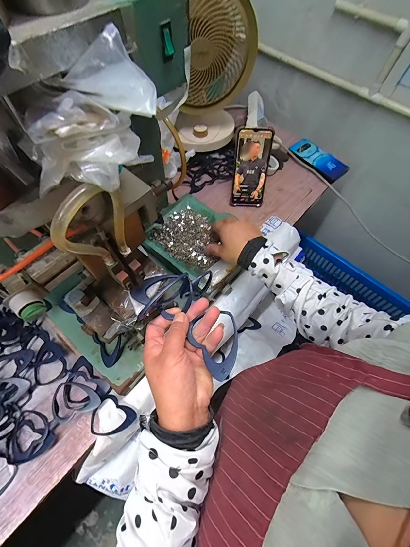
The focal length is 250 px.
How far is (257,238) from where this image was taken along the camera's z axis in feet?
1.308

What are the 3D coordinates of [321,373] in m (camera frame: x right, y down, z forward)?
(0.125, 0.108, 0.269)

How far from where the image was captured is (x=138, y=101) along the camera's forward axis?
132 mm

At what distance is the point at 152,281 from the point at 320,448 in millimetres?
237

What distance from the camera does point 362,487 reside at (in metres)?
0.179

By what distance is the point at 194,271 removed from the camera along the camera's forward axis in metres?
0.460

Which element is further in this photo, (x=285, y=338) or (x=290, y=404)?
(x=285, y=338)

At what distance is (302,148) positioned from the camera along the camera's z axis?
70.7 centimetres

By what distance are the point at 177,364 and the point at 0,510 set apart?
38.0 centimetres

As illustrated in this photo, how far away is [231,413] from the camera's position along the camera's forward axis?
0.940 feet

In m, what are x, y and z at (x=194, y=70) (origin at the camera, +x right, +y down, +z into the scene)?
(-0.022, -0.434, 0.533)

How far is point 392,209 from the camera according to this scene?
0.925 metres

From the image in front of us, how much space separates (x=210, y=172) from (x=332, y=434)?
613 millimetres

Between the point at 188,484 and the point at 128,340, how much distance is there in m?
0.243

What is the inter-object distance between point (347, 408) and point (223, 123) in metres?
0.727

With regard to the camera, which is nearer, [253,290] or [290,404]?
[290,404]

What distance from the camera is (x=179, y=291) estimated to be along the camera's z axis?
12.58 inches

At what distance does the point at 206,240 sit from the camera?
491 millimetres

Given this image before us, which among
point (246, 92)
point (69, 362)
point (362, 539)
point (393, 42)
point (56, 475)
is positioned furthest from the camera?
point (246, 92)

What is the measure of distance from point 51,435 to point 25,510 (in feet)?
0.314

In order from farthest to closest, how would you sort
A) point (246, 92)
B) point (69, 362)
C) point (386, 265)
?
1. point (386, 265)
2. point (246, 92)
3. point (69, 362)

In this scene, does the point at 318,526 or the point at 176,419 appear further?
the point at 176,419

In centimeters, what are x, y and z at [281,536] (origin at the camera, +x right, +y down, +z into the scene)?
(5.4, 18.5, 17.5)
